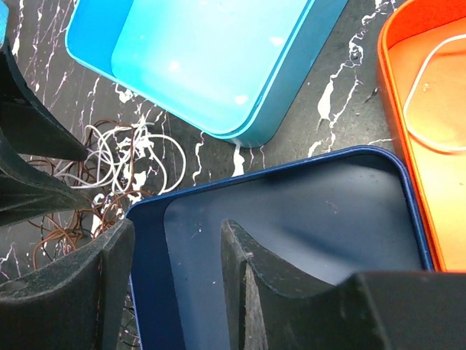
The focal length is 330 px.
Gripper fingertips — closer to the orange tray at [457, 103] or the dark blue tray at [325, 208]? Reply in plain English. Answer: the dark blue tray
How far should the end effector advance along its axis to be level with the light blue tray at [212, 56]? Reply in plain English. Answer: 17.5cm.
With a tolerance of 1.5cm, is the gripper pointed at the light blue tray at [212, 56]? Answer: No
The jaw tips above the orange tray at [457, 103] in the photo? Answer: No.
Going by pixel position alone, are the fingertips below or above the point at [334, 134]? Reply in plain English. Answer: In the photo, the fingertips are below the point at [334, 134].
